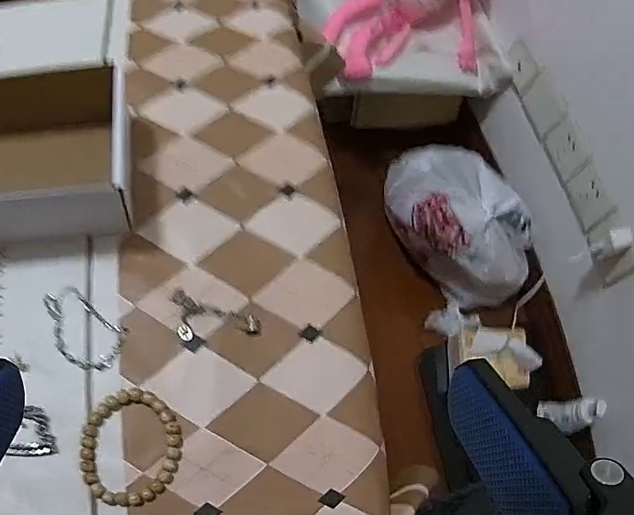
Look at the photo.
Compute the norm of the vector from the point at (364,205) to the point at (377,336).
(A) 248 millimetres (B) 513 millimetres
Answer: A
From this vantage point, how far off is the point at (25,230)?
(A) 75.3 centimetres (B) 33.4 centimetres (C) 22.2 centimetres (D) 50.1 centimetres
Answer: B
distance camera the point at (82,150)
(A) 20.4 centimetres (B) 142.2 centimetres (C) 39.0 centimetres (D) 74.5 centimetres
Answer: C
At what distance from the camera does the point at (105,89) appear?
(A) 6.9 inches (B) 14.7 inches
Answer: B
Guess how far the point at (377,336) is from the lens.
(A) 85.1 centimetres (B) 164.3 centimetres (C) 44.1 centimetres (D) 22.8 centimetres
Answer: A
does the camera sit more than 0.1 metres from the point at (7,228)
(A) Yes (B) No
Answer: A
